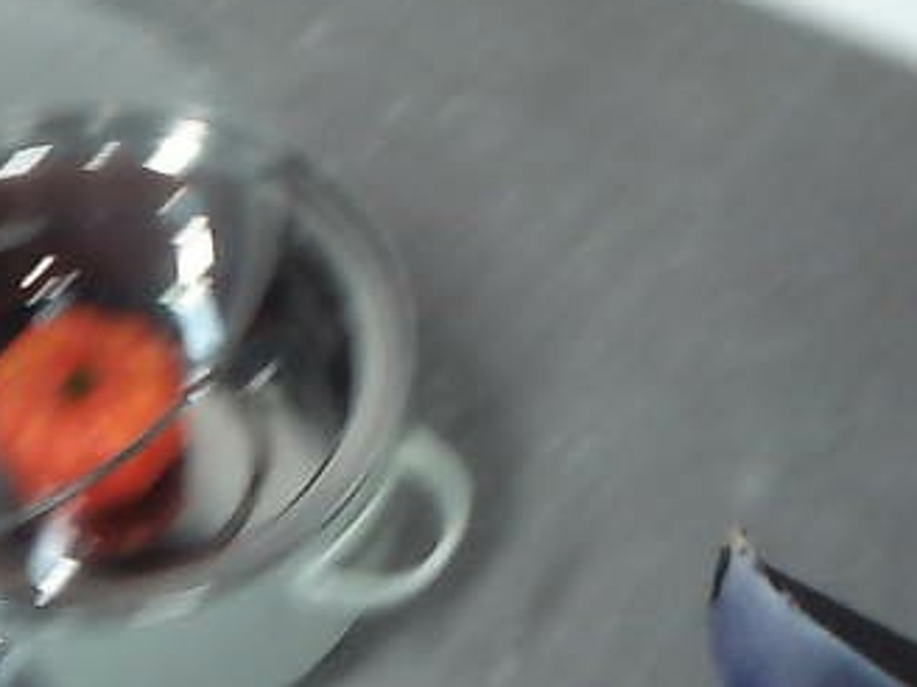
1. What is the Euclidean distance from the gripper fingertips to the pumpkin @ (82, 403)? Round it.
35 centimeters
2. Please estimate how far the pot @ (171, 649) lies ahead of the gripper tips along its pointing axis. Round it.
23 centimeters
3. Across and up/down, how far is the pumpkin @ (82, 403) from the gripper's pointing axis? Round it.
Left by 7 centimeters, down by 12 centimeters
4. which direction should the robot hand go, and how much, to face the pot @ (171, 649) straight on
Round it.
Left by 3 centimeters, down by 17 centimeters
